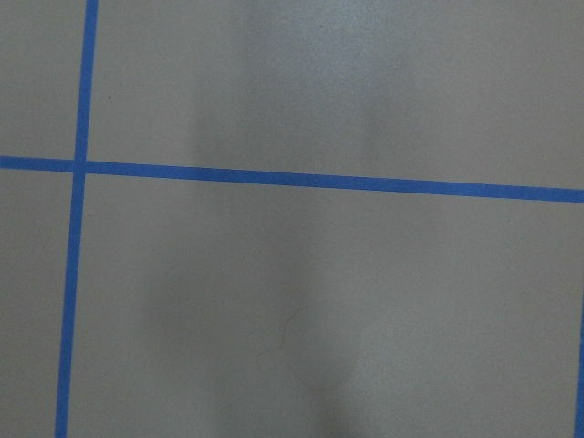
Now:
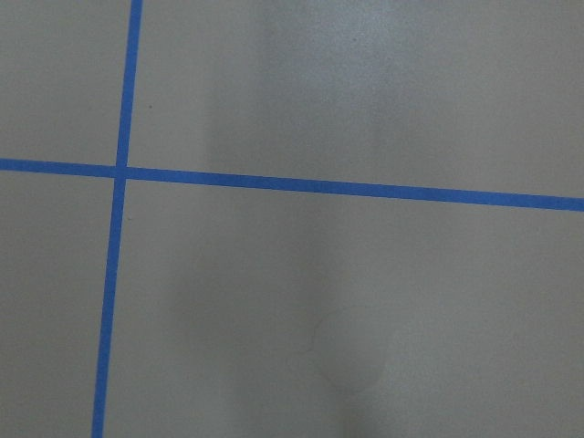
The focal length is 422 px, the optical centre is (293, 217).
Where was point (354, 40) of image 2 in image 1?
[321, 27]
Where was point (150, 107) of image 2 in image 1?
[109, 98]
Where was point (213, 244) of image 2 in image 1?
[177, 240]
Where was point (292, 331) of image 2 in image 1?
[260, 329]
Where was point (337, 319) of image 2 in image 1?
[306, 316]
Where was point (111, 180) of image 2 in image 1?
[69, 174]
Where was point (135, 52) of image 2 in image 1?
[93, 40]
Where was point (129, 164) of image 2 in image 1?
[88, 158]
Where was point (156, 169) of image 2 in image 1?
[117, 163]
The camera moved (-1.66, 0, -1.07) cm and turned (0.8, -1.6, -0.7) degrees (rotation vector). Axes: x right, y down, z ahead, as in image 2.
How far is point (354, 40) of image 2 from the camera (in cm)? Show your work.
In image 1: (321, 27)
Lens distortion: small
Without the rotation = (321, 27) rotated by (-0.8, 1.6, 0.7) degrees = (335, 34)
Disparity in x = 335 - 354 = -19 px
Pixels from centre = 335 - 293 = 42 px
Depth = (focal length · move right - pixels from centre · move ahead) / disparity = (422 · (-1.66) - 42 · (-1.07)) / (-19) = (-700.52 - (-44.94)) / (-19) = -655.58 / (-19) = 34.5 cm
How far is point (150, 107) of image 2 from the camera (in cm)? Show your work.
In image 1: (109, 98)
Lens distortion: small
Without the rotation = (109, 98) rotated by (-0.8, 1.6, 0.7) degrees = (125, 104)
Disparity in x = 125 - 150 = -25 px
Pixels from centre = 125 - 293 = -168 px
Depth = (focal length · move right - pixels from centre · move ahead) / disparity = (422 · (-1.66) - (-168) · (-1.07)) / (-25) = (-700.52 - 179.76) / (-25) = -880.28 / (-25) = 35.2 cm
